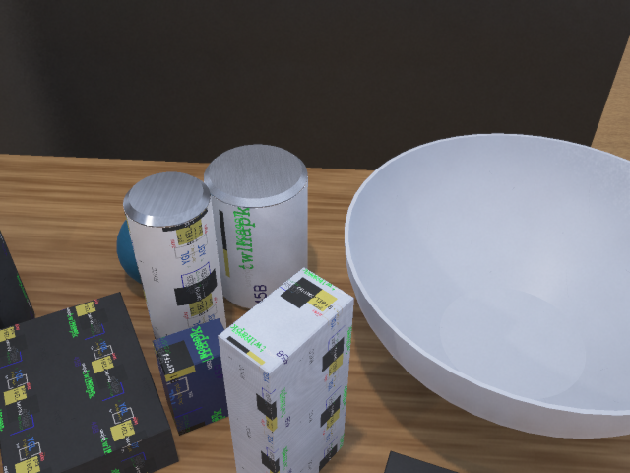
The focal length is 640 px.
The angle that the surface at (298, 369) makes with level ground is 90°.
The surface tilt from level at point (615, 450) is 0°.
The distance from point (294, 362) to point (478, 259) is 27 cm.
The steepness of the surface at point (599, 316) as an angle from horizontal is 35°.
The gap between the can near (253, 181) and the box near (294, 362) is 10 cm.
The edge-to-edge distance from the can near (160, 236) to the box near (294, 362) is 8 cm.
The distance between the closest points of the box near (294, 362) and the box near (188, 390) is 3 cm.
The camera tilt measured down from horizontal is 41°.
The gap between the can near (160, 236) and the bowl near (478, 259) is 8 cm.
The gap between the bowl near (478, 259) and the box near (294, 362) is 3 cm.
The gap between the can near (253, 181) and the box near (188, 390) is 6 cm.
